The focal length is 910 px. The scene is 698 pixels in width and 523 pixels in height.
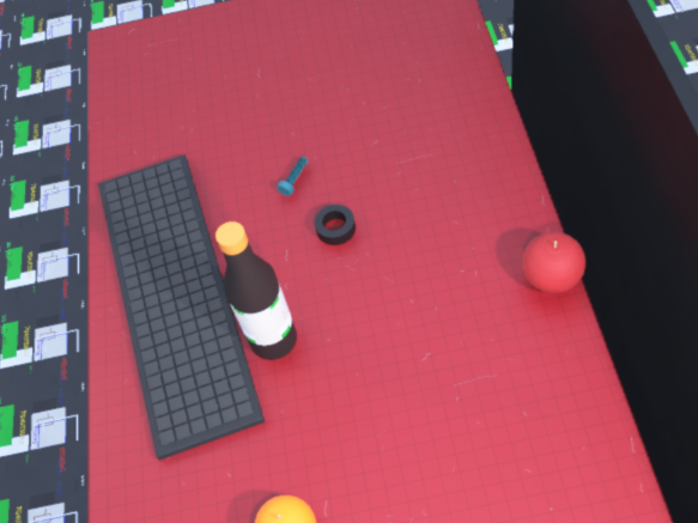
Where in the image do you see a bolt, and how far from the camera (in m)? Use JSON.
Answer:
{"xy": [291, 178], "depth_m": 1.247}

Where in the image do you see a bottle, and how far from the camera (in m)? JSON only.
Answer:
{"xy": [255, 296], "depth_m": 0.998}

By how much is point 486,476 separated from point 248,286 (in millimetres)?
334

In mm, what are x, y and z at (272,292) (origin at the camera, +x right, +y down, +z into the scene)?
(-85, 35, 1011)

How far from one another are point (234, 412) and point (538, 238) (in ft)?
1.360

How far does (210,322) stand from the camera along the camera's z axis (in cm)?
113.8

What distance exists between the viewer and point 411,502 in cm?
100.1

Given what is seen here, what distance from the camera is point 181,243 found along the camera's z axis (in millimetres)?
1210

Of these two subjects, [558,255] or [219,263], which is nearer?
[558,255]

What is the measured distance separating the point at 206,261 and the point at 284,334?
0.174 m

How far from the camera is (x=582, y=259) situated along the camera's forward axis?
1080 millimetres

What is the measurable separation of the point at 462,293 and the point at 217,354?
1.021 ft

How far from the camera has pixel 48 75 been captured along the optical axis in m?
2.645

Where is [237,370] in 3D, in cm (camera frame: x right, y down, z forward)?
(-13.4, 13.1, 109.6)

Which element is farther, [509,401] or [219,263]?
[219,263]

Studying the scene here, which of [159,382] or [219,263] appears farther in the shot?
[219,263]

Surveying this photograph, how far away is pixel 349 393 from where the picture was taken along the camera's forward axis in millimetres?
1081

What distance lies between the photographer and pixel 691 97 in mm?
944

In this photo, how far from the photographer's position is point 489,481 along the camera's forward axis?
1.003m

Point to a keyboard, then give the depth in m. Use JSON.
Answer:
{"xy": [177, 310], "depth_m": 1.157}
